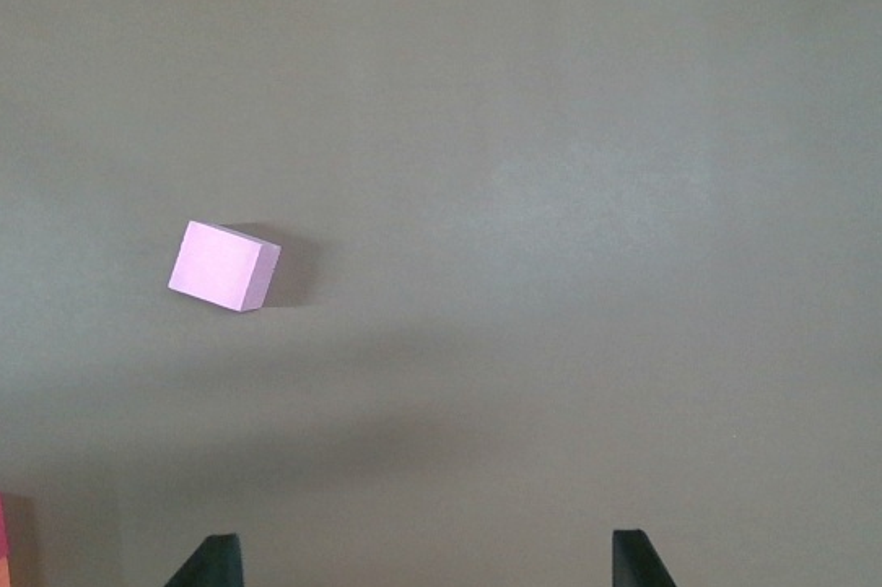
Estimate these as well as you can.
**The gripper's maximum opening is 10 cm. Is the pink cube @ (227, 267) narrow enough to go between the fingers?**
Yes.

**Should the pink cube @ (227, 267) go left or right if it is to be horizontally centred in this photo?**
Right.

